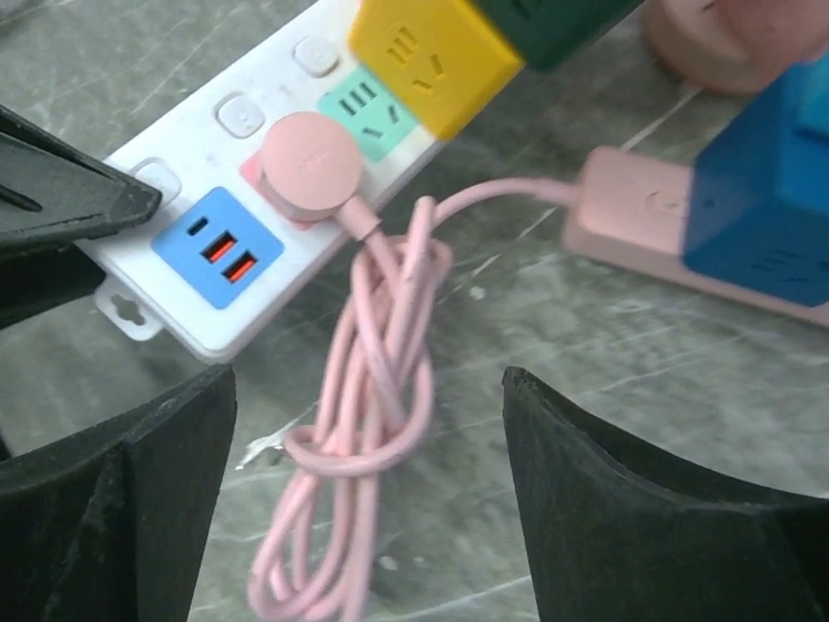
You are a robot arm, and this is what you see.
Operator: Seen from the camera, in which direction would pushing the white power strip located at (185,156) sideways first bring it nearer to the plug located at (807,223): right or left?
Robot: right
Operator: If the photo were flipped upside down, which of the white power strip or the yellow cube adapter would end up nearer the bottom edge?
Robot: the yellow cube adapter
Operator: Suppose a camera move to centre the white power strip is too large. Which side of centre will the white power strip end up on, left or right?
Robot: right
Operator: From the camera's view, to catch the yellow cube adapter before it topples sideways into the plug, put the support on its right or left side?
Robot: right
